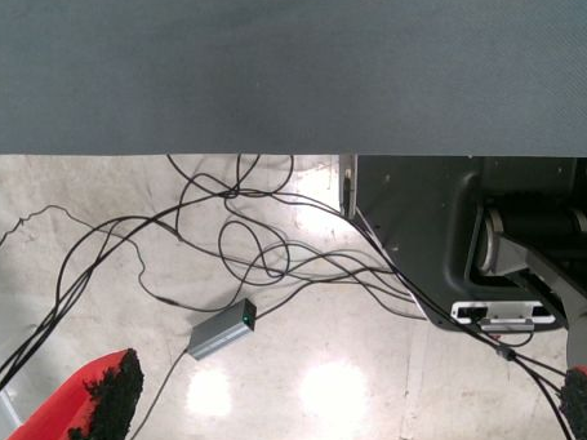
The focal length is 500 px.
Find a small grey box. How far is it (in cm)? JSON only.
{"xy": [230, 323], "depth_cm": 138.2}
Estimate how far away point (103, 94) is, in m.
0.204
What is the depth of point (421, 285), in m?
0.992
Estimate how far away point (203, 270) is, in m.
1.373
